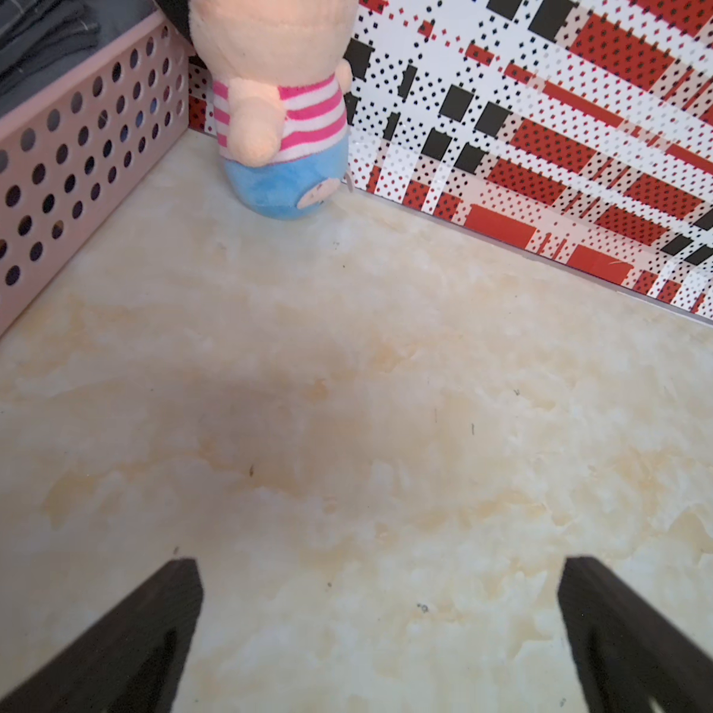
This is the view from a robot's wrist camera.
Q: Tell me which way, left or right, the TCP should go for the doll.
A: right
B: left
A: B: left
Q: How far does the hand need to go straight ahead to be even with the doll?
A: 16 centimeters
B: 4 centimeters
C: 33 centimeters
D: 8 centimeters
A: A: 16 centimeters
